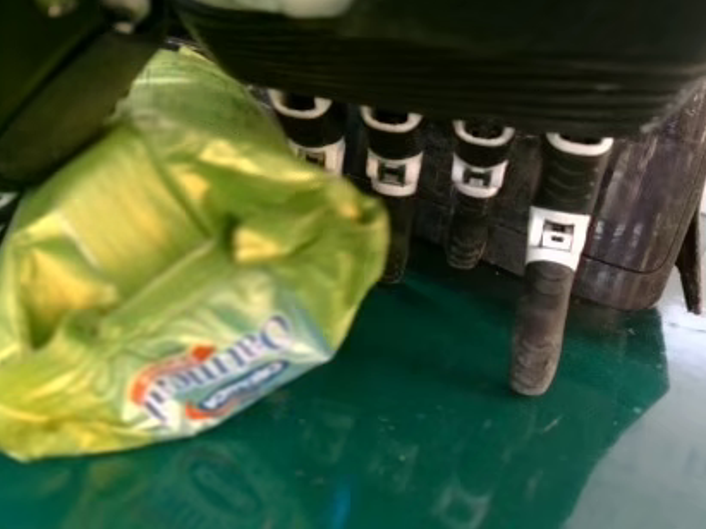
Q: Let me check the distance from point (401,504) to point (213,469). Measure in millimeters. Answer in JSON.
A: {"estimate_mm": 30}
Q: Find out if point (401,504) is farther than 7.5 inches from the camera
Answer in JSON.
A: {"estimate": false}
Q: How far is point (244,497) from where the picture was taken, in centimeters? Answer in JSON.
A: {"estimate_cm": 9.1}
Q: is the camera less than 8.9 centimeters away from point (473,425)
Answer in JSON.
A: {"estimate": false}
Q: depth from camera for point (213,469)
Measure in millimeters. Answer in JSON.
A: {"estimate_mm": 96}
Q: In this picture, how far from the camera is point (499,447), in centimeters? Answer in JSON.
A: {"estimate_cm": 11.6}
